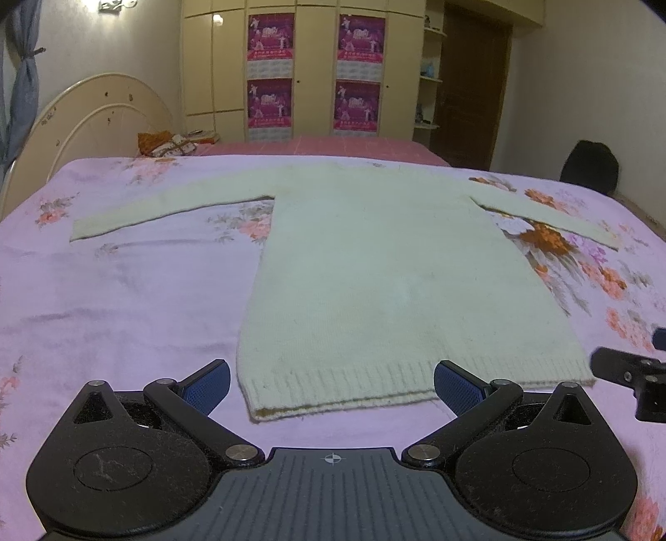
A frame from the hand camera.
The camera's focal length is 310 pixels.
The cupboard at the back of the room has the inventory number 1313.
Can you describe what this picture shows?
A pale knitted sweater lies spread out with its sleeves extended on a floral sheet in a bedroom, with a black two-fingered gripper in the foreground and cupboards behind.

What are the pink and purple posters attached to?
They are on the cream cupboard doors.

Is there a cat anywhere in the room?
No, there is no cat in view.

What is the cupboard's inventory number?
It is 1313.

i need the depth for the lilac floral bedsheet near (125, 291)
Depth: 0.312 m.

